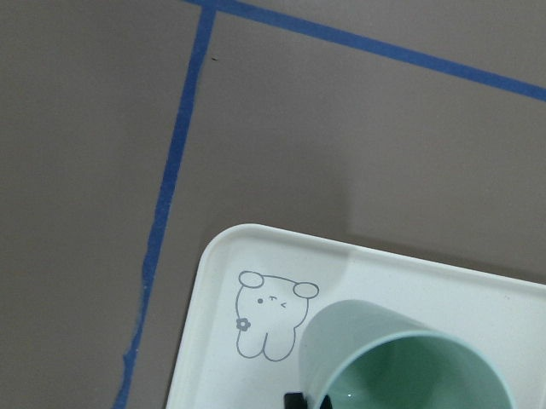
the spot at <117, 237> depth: 0.274 meters
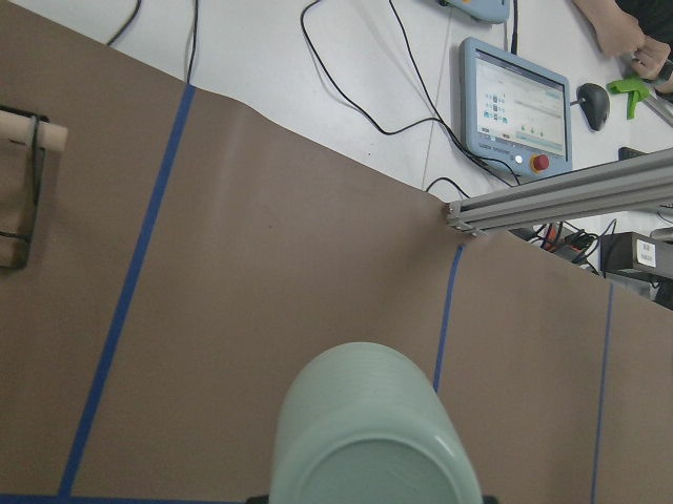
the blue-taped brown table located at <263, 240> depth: 0.519 meters
